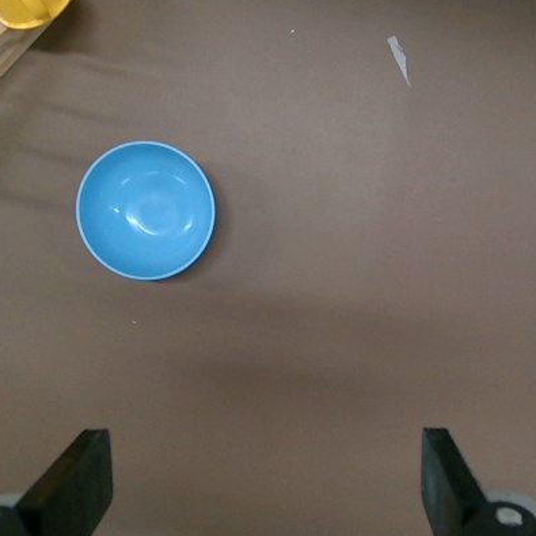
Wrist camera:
In the wrist camera's image, what's the vertical gap between the blue bowl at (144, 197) and the gripper's pointing direction, in centimetres? No need to be exact.
Answer:
up by 7 cm
The blue bowl is how far from the camera, in centimetres? No need to be exact.
Answer:
54 cm
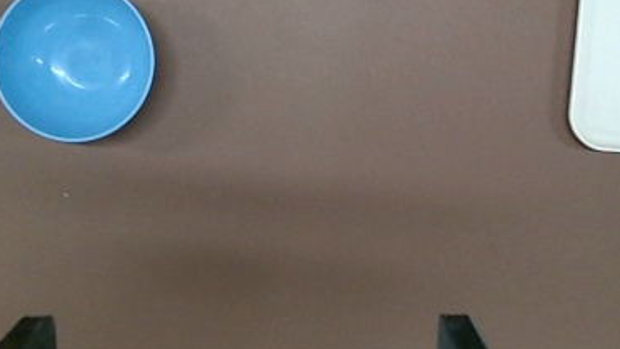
In the wrist camera's image, what's the vertical gap between the blue bowl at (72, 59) and the gripper's pointing direction, in centimetres? No need to be exact.
Answer:
up by 5 cm
The blue bowl is how far from the camera, in centimetres? No need to be exact.
Answer:
57 cm
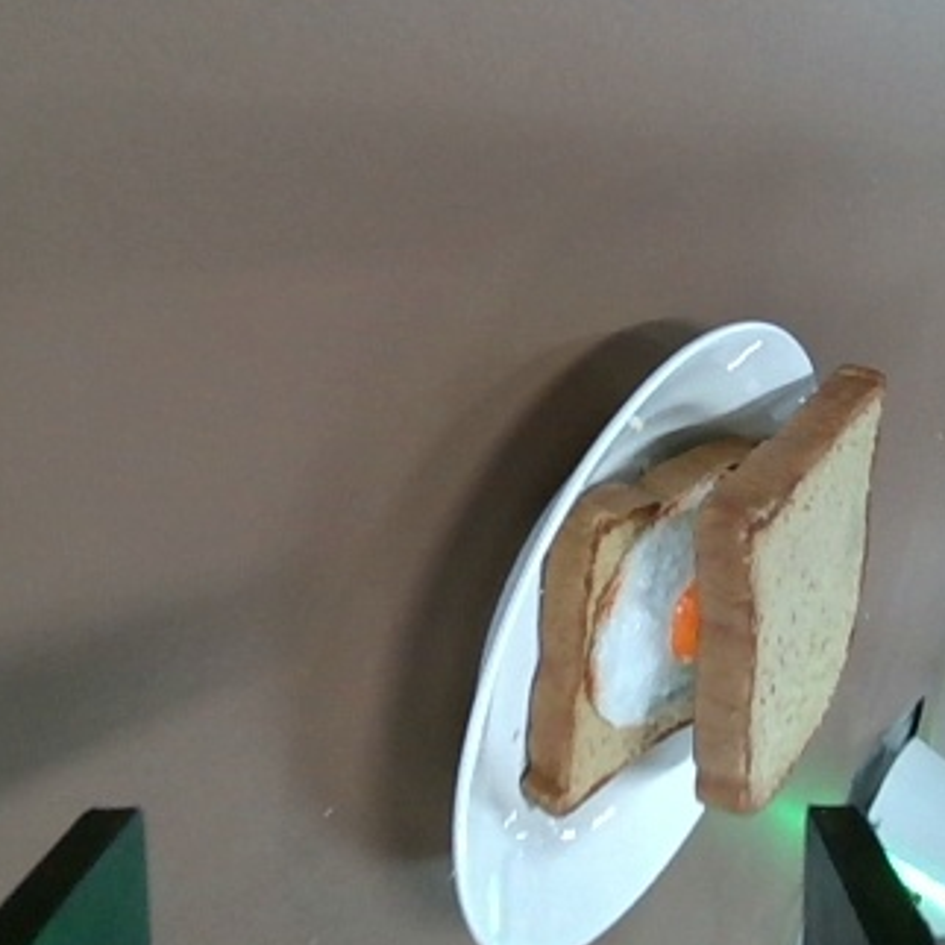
In the wrist camera's image, what's the vertical gap between the plate at (544, 881) and the gripper's pointing direction, in centimetres? No need to be exact.
Answer:
down by 12 cm
The plate at (544, 881) is how far from the camera, in centimetres? No need to be exact.
Answer:
38 cm
